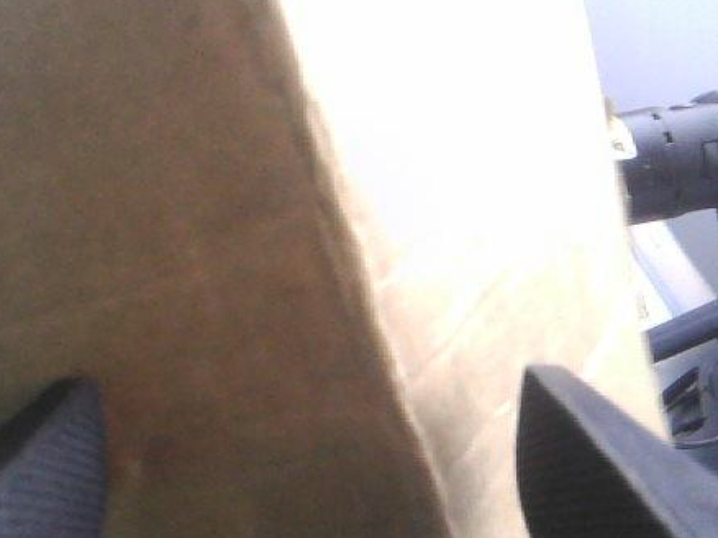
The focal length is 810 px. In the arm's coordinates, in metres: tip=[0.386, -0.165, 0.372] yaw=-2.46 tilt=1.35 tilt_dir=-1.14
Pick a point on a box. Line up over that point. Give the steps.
Box: pixel (194, 240)
Where the gripper would land: (313, 428)
Offset right in the picture ≈ -0.031 m
Offset up in the picture ≈ 0.011 m
Picture right, in the arm's axes = (cos(yaw), sin(yaw)) = (cos(-2.46), sin(-2.46)) = (-0.777, -0.630)
Picture up, in the arm's axes = (-sin(yaw), cos(yaw)) = (0.630, -0.777)
Move = offset right * picture right + offset up * picture up = -0.031 * (-0.777, -0.630) + 0.011 * (0.630, -0.777) = (0.031, 0.011) m
Goal = tip + move = (0.386, -0.165) + (0.031, 0.011) = (0.417, -0.154) m
Distance to move = sqrt(0.031^2 + 0.011^2) = 0.033 m
Lined up already (within 0.02 m)? 0.033 >= 0.02, so no
